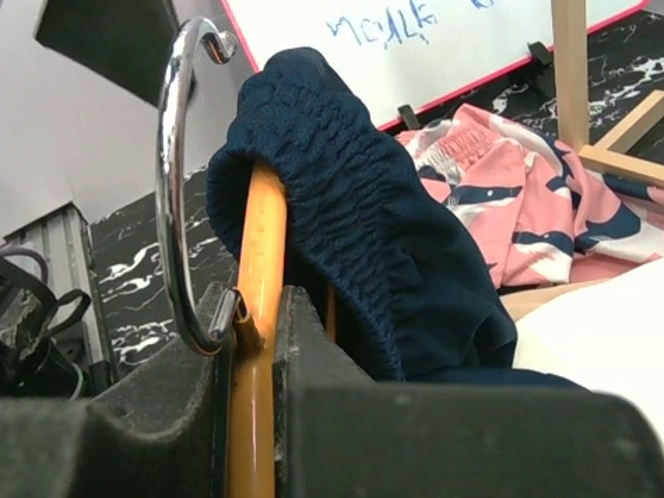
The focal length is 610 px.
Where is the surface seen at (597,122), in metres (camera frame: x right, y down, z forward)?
(0.256, -0.123, 0.597)

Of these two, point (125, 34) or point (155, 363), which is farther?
point (125, 34)

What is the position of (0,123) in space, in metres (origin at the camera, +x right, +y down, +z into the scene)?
(-0.388, -0.146, 0.677)

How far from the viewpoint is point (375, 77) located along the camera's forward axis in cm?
64.8

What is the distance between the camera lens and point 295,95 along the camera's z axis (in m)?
0.18

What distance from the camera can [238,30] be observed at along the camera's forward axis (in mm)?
646

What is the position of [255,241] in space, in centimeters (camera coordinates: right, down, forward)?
(-1.9, -0.2, 14.9)

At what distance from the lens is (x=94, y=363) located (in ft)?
1.75

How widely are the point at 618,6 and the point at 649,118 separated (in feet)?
0.54

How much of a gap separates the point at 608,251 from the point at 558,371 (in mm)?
140

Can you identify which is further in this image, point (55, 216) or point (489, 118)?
point (55, 216)

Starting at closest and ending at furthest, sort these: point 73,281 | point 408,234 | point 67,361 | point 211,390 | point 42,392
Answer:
point 211,390, point 408,234, point 42,392, point 67,361, point 73,281

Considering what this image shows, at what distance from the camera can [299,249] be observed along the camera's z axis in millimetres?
164

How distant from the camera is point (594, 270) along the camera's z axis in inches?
17.70

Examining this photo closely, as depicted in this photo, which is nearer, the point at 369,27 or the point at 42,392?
the point at 42,392

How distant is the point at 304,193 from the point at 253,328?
0.06 m

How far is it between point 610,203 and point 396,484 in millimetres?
483

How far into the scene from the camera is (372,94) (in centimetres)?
64.9

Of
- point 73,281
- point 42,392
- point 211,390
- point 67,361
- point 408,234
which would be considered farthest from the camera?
point 73,281

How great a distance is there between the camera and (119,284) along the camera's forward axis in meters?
0.62

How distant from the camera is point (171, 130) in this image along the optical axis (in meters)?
0.09

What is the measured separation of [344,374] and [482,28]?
635 mm

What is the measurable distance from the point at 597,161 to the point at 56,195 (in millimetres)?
619
